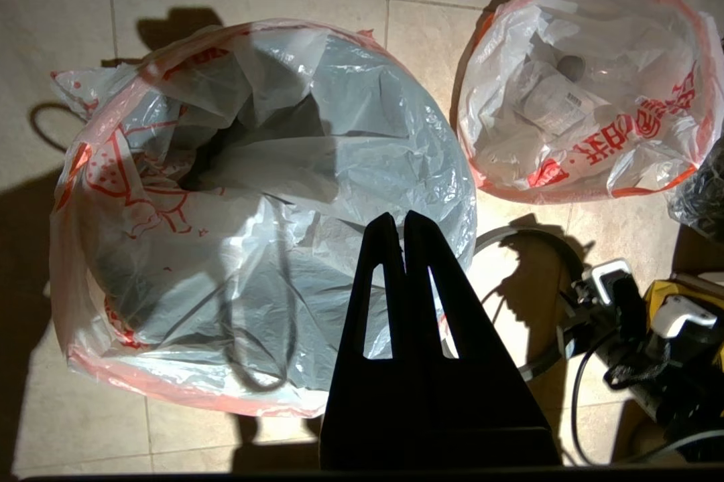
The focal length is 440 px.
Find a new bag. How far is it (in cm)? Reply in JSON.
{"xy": [254, 221], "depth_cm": 34.8}
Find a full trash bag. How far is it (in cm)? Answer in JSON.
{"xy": [589, 100], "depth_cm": 41.7}
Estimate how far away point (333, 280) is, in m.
0.354
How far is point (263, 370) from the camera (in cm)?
31.1
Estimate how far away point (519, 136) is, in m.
0.497
